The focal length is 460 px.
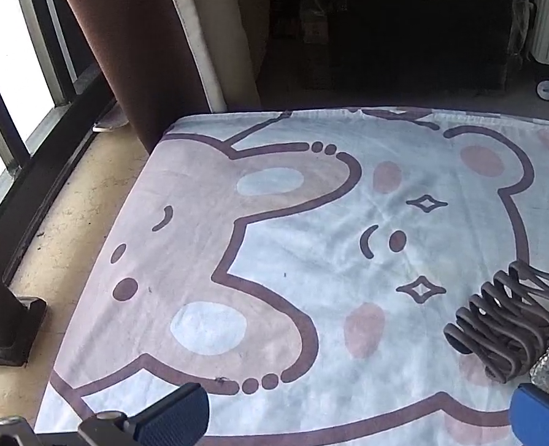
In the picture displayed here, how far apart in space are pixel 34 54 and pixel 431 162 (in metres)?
0.495

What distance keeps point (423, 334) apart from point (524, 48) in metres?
0.833

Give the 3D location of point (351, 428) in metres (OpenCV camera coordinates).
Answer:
(0.046, 0.131, 0.270)

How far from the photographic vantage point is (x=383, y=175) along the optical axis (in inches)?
17.22

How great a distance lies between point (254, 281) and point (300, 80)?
0.627 meters

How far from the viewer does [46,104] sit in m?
0.539

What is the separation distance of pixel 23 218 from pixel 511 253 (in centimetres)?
48.6

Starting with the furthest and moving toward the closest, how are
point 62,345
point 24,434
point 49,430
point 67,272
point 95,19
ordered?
1. point 67,272
2. point 95,19
3. point 62,345
4. point 49,430
5. point 24,434

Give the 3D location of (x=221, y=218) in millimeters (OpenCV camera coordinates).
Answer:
(-50, -4, 429)

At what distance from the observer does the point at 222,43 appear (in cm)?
49.7

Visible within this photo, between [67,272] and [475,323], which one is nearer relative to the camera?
[475,323]

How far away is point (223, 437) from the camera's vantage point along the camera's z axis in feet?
0.920

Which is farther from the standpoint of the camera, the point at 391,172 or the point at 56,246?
the point at 56,246

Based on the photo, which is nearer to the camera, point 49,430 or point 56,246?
point 49,430

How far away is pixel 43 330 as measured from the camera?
0.444 meters

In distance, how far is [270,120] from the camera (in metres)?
0.521

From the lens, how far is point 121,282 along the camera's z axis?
39.4 cm

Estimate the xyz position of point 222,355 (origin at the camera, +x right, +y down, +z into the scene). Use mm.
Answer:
(-40, 95, 325)

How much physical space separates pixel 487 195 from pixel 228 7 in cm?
34.6

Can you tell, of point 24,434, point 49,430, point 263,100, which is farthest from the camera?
point 263,100

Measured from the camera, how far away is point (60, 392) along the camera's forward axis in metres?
0.333

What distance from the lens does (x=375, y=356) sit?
0.303m

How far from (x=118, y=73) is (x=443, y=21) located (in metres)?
0.569
